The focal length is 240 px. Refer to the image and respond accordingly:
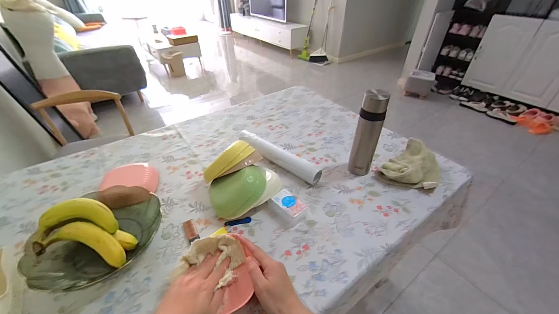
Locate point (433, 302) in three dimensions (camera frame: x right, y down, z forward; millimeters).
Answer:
(665, 631, 1028)

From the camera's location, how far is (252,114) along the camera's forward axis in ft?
3.236

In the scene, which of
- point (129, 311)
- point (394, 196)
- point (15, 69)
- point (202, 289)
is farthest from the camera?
point (15, 69)

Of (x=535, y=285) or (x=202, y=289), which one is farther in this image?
(x=535, y=285)

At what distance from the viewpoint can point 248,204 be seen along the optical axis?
549mm

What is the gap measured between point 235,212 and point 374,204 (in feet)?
1.159

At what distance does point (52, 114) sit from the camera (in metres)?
1.561

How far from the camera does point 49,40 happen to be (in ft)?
6.487

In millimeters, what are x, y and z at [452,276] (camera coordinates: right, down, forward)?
(858, 593, 1175)

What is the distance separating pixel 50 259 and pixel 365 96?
77.8 centimetres

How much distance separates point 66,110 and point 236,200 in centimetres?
215.1

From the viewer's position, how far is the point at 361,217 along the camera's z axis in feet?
1.907

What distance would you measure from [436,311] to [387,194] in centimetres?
76.1

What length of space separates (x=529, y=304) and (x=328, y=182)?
122.4cm

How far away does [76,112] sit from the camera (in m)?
1.933

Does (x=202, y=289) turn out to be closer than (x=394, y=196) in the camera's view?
Yes

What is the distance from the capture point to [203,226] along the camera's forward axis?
1.832ft

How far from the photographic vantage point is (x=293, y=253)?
0.504m

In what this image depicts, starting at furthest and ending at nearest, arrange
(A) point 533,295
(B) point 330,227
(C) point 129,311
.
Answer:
(A) point 533,295, (B) point 330,227, (C) point 129,311

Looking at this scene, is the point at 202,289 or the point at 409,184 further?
the point at 409,184

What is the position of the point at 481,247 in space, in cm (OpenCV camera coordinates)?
(103.0, 46.1, 121.4)

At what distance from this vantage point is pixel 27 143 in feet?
4.701

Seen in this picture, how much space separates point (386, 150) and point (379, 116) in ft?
0.811
